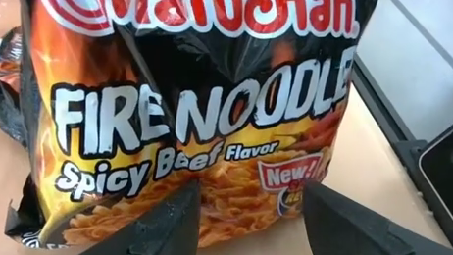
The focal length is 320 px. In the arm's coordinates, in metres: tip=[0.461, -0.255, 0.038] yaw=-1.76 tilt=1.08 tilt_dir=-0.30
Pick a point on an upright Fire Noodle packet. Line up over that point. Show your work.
Upright Fire Noodle packet: at (201, 106)
Spot straight below the gripper: (252, 193)
Gap right in the picture ≈ -0.023 m
Gap up in the picture ≈ 0.008 m
Picture right, in the arm's axes = (cos(yaw), sin(yaw)) = (cos(-1.76), sin(-1.76)) = (-0.188, -0.982)
Picture up, in the arm's axes = (-sin(yaw), cos(yaw)) = (0.982, -0.188)
Move = gap right · picture right + gap up · picture up = -0.023 · (-0.188, -0.982) + 0.008 · (0.982, -0.188) = (0.012, 0.021) m
New position = tip + move = (0.461, -0.255) + (0.012, 0.021) = (0.473, -0.234) m
Length of the move = √(0.012² + 0.021²) = 0.024 m
Lined up before moving (within 0.02 m)? 0.024 ≥ 0.02, so no
